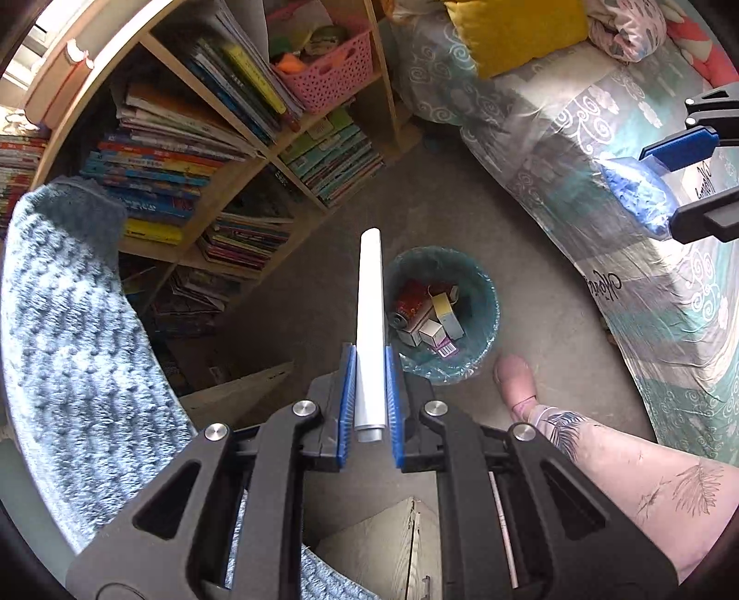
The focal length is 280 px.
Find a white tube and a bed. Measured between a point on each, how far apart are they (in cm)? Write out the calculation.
White tube: pixel (370, 323), depth ≈ 12.9 cm
Bed: pixel (570, 158), depth ≈ 36.2 cm
Difference across the image ≈ 42.4 cm
Depth difference = 36.2 - 12.9 = 23.3 cm
Straight-line distance = sqrt(difference across the image^2 + depth difference^2) = sqrt(42.4^2 + 23.3^2) = 48.4 cm
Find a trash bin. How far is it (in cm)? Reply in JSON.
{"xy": [443, 314], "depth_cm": 60.2}
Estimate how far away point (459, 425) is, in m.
0.071
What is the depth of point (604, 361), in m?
0.652
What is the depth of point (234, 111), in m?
0.347
